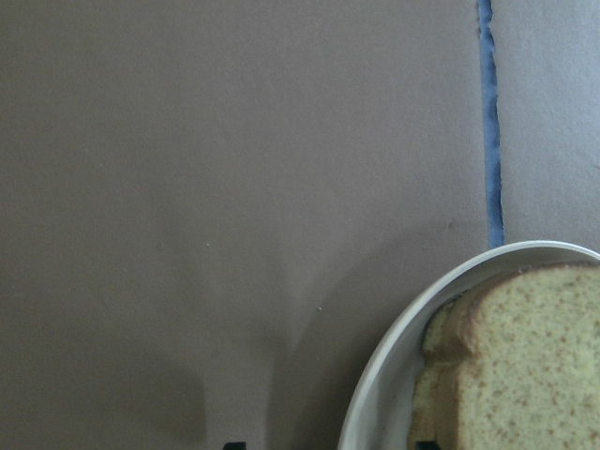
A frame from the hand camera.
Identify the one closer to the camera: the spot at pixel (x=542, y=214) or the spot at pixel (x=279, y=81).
The spot at pixel (x=279, y=81).
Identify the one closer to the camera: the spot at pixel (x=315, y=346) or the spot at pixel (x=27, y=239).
The spot at pixel (x=27, y=239).
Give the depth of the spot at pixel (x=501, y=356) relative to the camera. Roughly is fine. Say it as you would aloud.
Fifteen centimetres.
